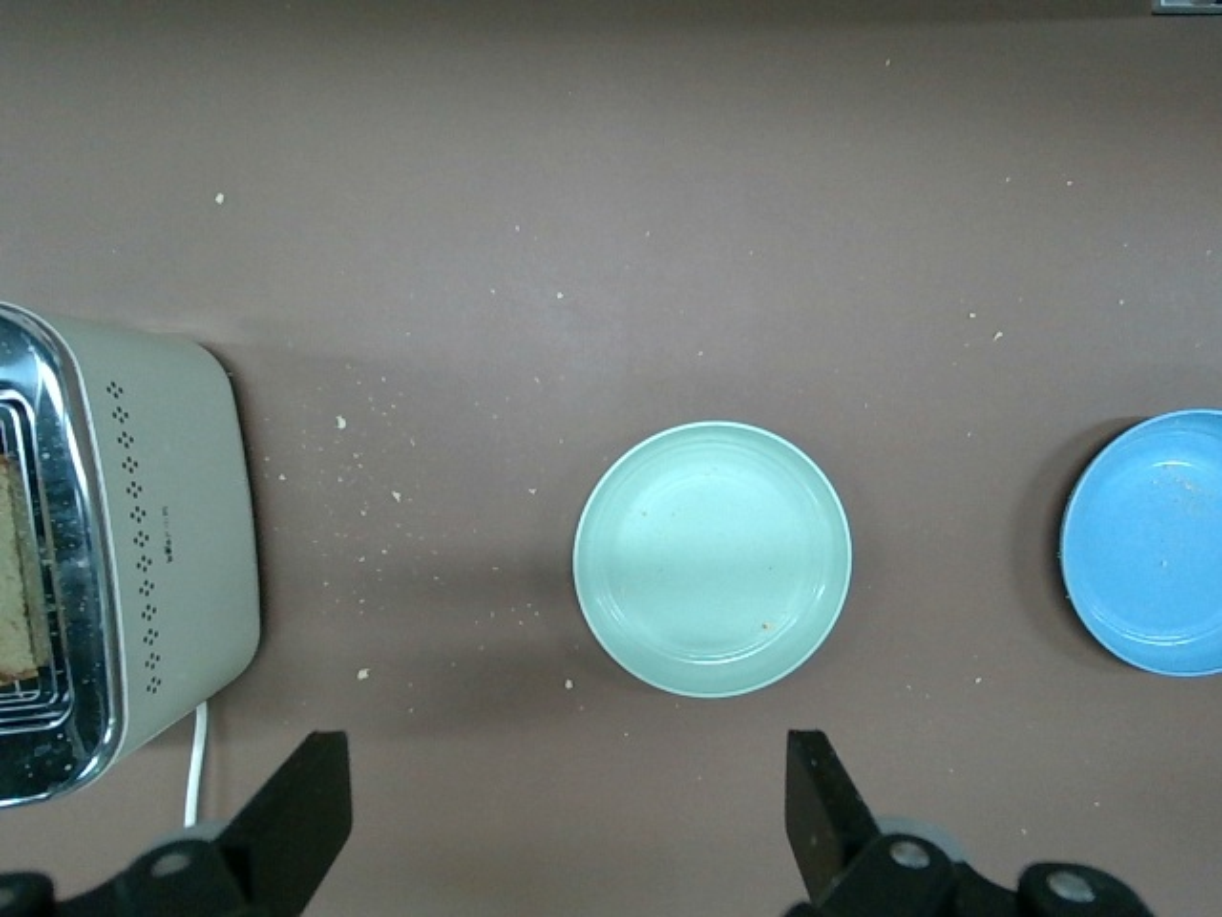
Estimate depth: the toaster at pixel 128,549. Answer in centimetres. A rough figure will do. 37cm
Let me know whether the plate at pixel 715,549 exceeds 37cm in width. nope
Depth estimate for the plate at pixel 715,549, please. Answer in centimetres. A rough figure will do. 54cm
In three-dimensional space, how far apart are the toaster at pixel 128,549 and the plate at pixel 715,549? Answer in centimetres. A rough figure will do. 36cm
